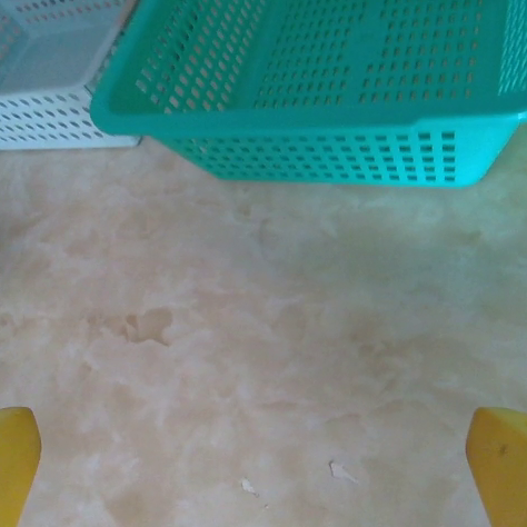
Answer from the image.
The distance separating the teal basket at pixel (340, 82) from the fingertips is 31.4cm.
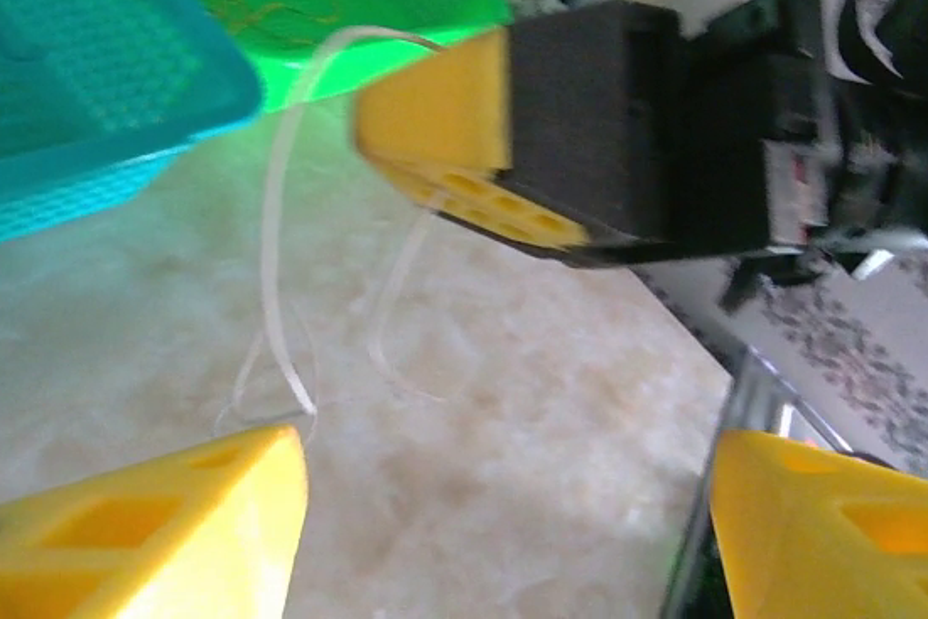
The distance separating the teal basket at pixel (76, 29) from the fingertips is 39.6cm.
